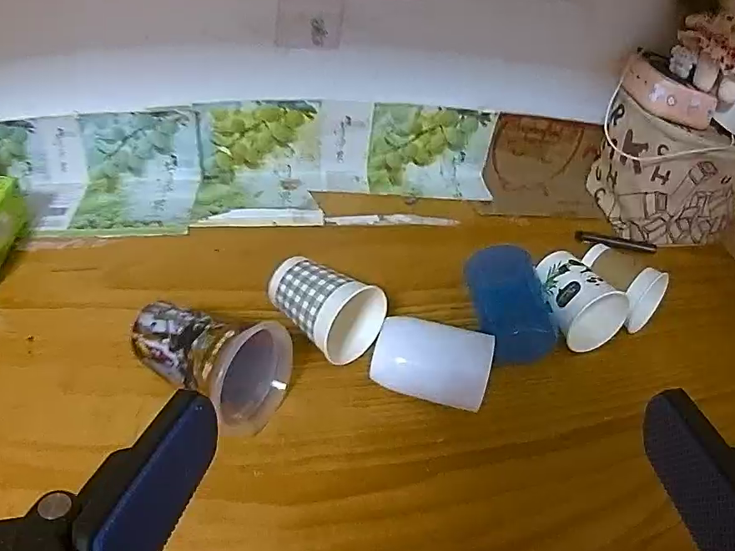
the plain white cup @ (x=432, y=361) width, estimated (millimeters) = 61
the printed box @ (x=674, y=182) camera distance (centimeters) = 56
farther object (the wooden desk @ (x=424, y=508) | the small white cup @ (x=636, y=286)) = small white cup
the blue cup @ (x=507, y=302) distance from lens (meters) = 0.44
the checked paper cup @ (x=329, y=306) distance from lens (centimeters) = 38
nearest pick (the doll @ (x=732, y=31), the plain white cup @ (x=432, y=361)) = plain white cup
